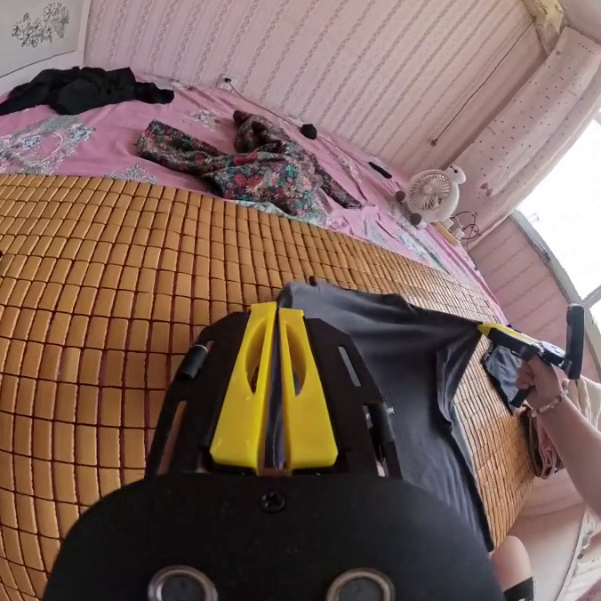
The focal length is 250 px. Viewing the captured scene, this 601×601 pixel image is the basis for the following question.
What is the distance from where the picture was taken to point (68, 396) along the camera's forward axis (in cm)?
19.2

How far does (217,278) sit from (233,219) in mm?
176

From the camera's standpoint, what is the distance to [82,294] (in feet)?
0.855

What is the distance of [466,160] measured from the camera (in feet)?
6.102

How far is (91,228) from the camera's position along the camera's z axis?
1.046 ft

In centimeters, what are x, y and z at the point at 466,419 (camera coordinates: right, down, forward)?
(43.2, 30.0, 52.4)

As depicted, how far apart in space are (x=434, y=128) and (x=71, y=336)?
2588 mm

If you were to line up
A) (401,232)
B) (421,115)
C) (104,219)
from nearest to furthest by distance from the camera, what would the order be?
(104,219)
(401,232)
(421,115)

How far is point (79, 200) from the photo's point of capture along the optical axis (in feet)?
1.086

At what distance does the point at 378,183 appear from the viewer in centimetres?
126.5

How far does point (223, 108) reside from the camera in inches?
37.19

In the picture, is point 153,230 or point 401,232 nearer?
point 153,230

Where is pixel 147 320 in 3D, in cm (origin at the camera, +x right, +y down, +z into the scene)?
(-20.5, 2.6, 29.5)

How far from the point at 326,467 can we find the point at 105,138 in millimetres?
829

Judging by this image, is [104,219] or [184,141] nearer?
[104,219]

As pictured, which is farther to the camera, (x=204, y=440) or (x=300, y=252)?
(x=300, y=252)

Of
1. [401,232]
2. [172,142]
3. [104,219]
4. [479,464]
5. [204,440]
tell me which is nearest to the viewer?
[204,440]

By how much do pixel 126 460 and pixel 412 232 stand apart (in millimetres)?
1235

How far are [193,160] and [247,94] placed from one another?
1.256 m

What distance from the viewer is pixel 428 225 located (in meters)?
1.314

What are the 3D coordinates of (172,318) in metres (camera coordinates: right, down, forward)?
(-0.177, 0.025, 0.318)

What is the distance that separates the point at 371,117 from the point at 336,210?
4.812 ft

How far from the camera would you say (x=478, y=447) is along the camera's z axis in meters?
0.488
